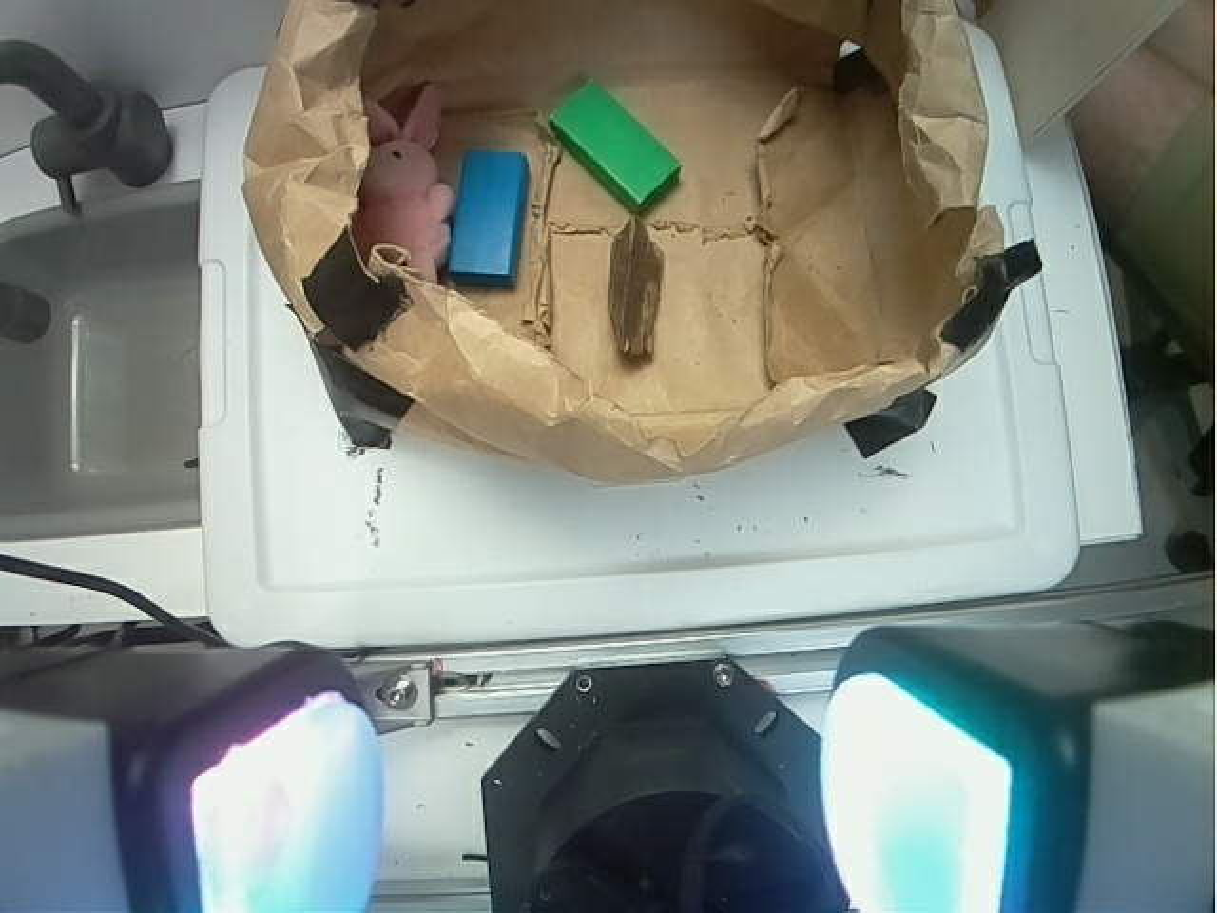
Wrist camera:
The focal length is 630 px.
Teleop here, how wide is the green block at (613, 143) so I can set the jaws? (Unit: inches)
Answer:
1.3 in
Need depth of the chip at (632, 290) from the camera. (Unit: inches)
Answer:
11.3 in
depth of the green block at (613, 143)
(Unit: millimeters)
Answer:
292 mm
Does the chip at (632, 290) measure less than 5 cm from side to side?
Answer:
Yes
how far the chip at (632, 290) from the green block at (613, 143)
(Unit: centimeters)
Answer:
7.2 cm
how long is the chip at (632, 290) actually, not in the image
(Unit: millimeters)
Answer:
70 mm
